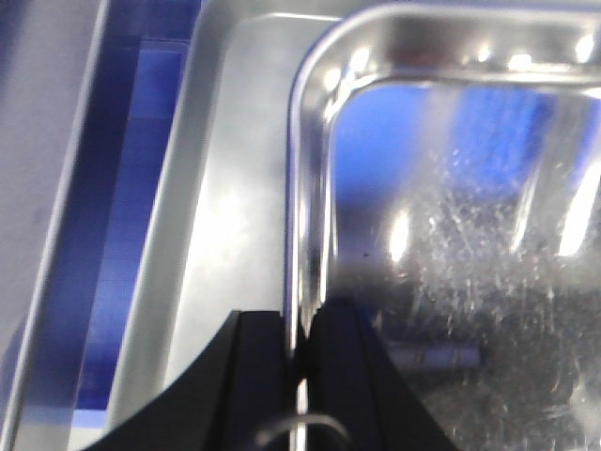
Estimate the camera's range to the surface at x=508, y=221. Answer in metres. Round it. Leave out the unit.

0.16

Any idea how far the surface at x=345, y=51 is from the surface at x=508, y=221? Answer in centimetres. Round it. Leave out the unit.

8

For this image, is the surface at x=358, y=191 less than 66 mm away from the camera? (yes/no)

No.

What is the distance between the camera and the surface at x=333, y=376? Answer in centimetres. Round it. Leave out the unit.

8

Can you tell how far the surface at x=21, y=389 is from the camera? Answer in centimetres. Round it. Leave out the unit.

12

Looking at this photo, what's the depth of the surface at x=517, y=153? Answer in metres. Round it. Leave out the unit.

0.16

